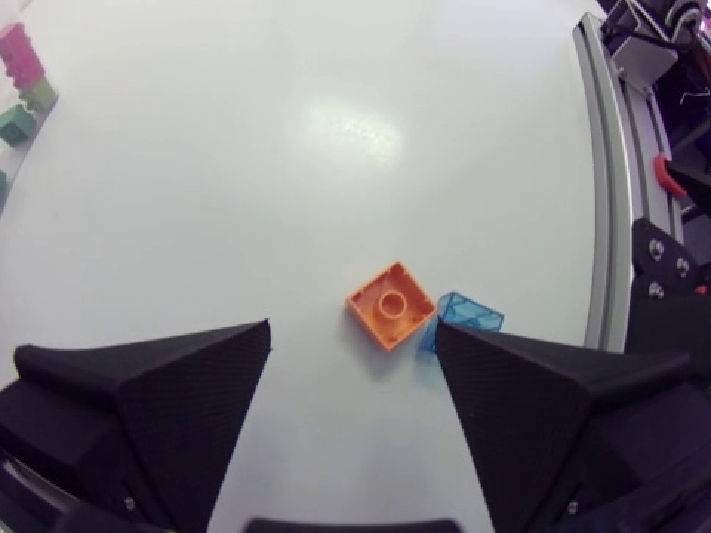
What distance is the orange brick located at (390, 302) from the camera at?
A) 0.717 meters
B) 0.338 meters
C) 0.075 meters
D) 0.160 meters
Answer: D
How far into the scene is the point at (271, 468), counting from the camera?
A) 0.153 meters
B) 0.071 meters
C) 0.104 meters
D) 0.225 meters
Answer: A
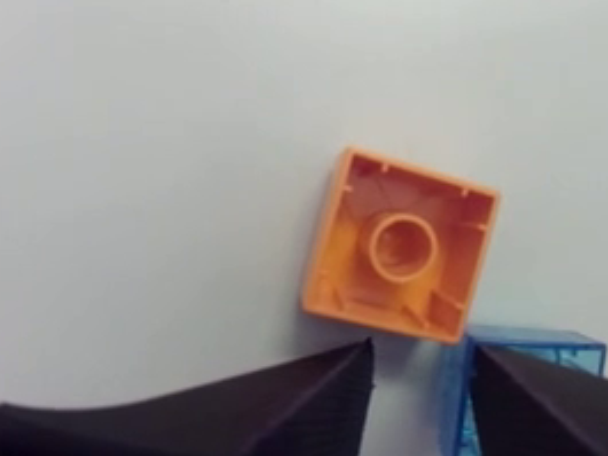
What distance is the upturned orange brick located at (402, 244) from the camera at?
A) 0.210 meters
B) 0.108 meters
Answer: B
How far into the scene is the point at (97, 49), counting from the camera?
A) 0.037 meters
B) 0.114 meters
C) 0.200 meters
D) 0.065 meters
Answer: B
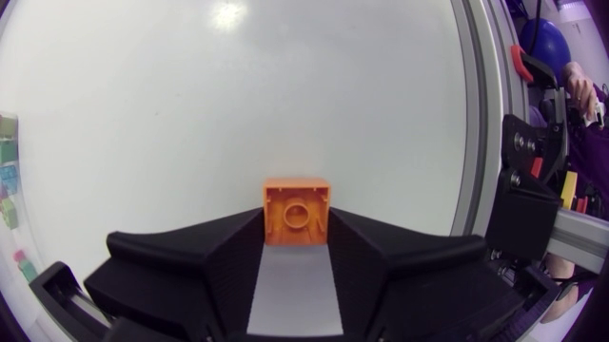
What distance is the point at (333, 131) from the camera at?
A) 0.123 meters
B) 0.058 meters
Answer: A
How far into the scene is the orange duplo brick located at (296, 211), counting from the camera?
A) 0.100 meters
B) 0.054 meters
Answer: A
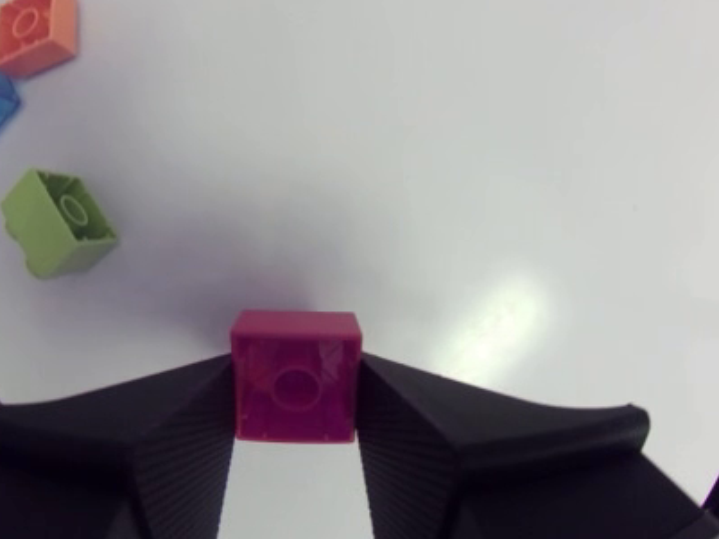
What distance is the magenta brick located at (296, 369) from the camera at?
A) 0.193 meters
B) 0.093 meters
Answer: B
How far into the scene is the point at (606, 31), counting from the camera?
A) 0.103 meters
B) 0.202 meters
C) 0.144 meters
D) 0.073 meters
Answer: C
